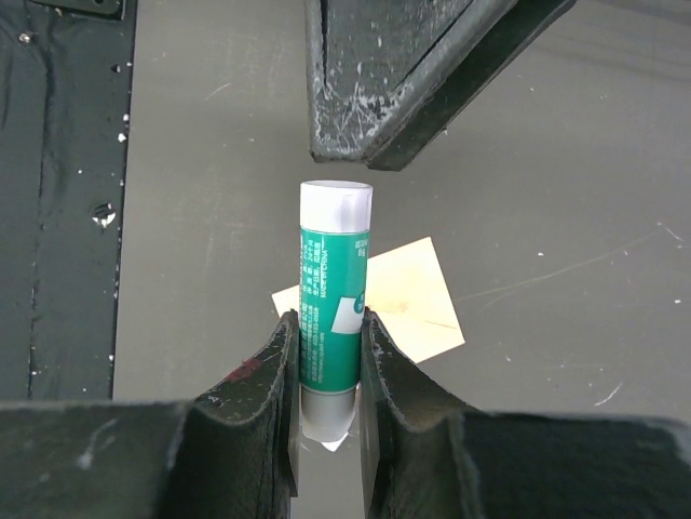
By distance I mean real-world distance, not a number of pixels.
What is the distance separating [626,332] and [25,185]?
0.60m

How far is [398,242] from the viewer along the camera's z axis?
16.01 inches

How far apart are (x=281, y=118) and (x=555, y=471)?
0.39 meters

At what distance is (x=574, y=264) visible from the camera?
0.45 meters

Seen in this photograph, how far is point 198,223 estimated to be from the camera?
36.9 centimetres

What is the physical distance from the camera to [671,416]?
48.5cm

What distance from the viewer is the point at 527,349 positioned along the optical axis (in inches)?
17.34

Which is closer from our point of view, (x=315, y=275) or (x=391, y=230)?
(x=315, y=275)

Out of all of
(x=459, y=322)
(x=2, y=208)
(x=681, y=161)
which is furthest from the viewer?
(x=681, y=161)

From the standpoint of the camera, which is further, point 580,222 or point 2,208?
point 580,222

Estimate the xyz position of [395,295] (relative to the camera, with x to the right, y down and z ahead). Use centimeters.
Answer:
(4.8, 3.1, 40.7)

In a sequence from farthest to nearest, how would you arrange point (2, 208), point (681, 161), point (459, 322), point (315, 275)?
1. point (681, 161)
2. point (459, 322)
3. point (2, 208)
4. point (315, 275)

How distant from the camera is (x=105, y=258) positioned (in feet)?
1.16

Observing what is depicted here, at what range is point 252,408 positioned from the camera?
74 millimetres

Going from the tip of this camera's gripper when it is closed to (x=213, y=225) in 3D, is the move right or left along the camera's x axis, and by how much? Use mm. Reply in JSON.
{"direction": "left", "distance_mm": 112}

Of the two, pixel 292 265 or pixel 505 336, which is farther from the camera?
pixel 505 336

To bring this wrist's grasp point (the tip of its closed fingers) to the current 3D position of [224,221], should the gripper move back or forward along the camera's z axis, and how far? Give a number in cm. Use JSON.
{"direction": "forward", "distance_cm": 22.4}

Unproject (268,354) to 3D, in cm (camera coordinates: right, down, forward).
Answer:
(-2.0, 2.3, 10.8)

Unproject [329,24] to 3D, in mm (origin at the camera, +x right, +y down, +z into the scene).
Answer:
(-3, -49, 86)

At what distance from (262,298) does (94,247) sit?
5.75 inches

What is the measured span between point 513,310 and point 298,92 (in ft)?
0.99

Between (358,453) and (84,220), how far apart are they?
1.058 feet

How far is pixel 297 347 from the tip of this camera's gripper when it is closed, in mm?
32

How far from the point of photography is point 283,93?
0.38 m

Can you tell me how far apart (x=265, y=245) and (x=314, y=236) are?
275 mm

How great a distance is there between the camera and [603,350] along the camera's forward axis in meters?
0.46

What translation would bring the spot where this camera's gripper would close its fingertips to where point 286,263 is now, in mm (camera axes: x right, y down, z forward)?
(-50, -20, 237)
